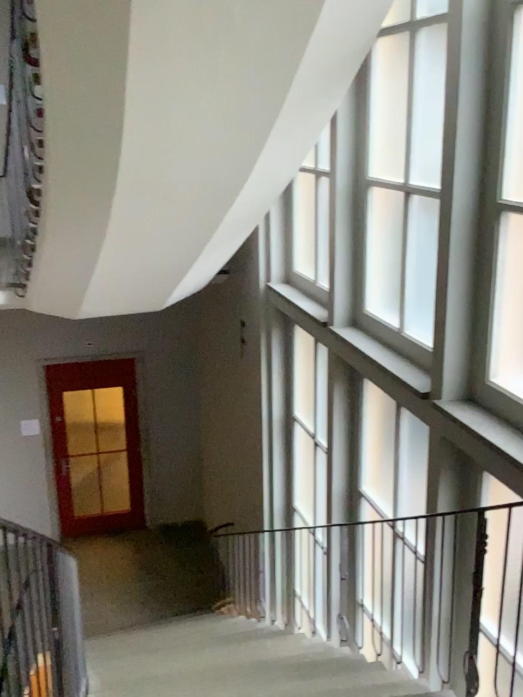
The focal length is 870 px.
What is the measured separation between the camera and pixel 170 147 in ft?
15.0

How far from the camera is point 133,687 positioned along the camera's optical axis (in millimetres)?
4291

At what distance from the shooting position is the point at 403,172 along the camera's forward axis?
4267 millimetres

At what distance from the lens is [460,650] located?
139 inches

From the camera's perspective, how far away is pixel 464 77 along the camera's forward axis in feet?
12.8

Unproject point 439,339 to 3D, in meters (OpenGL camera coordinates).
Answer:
(0.86, 0.04, -4.22)

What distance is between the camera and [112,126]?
4247 mm

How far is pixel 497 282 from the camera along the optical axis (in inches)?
162

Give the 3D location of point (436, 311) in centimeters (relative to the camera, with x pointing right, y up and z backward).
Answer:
(84, 18, -420)

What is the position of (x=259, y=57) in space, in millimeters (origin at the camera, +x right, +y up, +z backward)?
(-6, 1273, -3866)

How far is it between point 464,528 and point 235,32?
228cm

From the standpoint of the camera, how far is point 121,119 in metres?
4.18

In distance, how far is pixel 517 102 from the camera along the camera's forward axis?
12.8 feet
